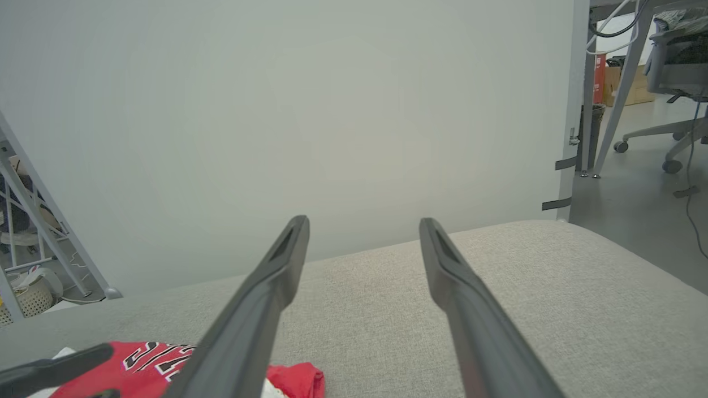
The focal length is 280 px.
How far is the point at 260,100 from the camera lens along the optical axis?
1.660 ft

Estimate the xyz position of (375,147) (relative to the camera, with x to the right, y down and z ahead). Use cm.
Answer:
(4.0, -9.9, 53.2)

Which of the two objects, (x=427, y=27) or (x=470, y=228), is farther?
(x=470, y=228)

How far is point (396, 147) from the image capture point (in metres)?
0.53

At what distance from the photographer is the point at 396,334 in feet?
0.89

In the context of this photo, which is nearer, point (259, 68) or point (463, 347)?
point (463, 347)

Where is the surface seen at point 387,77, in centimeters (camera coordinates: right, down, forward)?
(5.8, -21.3, 48.2)

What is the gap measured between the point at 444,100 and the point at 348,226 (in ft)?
1.03

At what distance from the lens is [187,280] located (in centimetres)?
68.0

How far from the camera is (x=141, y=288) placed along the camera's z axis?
0.70m

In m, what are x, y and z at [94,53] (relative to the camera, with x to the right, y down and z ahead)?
(-0.476, -0.266, 0.484)

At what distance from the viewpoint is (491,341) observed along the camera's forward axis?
0.06 m

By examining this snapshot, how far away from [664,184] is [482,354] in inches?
72.69

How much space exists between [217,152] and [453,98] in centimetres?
46.1

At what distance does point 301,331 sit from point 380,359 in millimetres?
93

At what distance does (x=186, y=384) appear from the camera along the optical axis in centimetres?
5.3

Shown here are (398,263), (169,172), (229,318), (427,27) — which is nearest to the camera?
(229,318)

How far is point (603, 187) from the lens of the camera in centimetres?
131.9

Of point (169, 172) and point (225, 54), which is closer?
point (225, 54)

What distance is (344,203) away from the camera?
0.58 meters

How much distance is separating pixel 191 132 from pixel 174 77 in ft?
0.33

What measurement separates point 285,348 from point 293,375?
0.189ft

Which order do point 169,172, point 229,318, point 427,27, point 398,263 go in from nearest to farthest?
1. point 229,318
2. point 398,263
3. point 427,27
4. point 169,172
